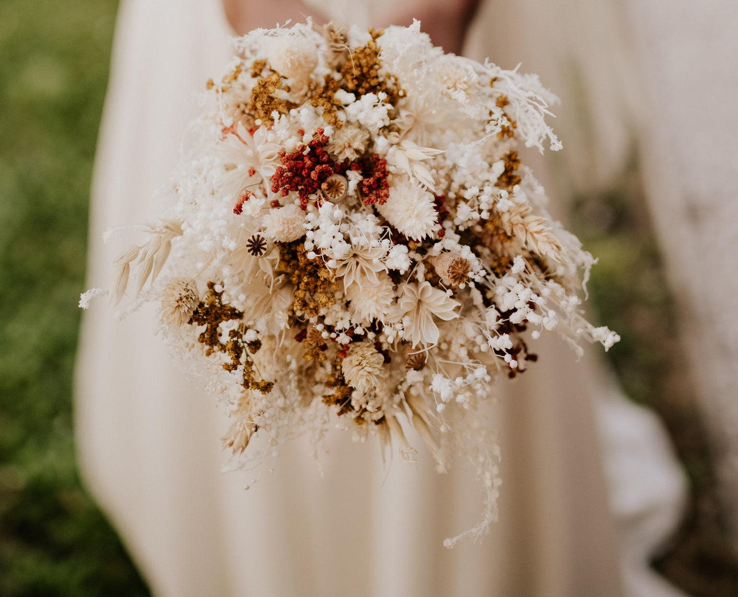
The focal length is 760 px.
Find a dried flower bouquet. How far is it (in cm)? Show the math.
Position in the image: (361, 243)
Edges: (250, 36), (494, 516)
Span in the image = √((494 - 250)² + (516 - 36)²) = 538 px
Physical span ≈ 27.3 cm
Depth = focal length · physical span / span in the image = 760 · 27.3 / 538 = 38.6 cm
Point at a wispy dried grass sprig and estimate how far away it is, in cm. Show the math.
Position in the image: (146, 257)
Edges: (113, 299), (177, 220)
Span in the image = √((177 - 113)² + (299 - 220)²) = 102 px
Physical span ≈ 5.0 cm
Depth = focal length · physical span / span in the image = 760 · 5.0 / 102 = 37.3 cm
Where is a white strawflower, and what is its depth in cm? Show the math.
Position in the image: (409, 209)
Edges: (393, 182), (429, 235)
Span in the image = √((429 - 393)² + (235 - 182)²) = 64 px
Physical span ≈ 3.1 cm
Depth = focal length · physical span / span in the image = 760 · 3.1 / 64 = 36.8 cm
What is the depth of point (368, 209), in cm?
38.8
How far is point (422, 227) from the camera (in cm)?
36.0
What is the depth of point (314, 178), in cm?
36.5
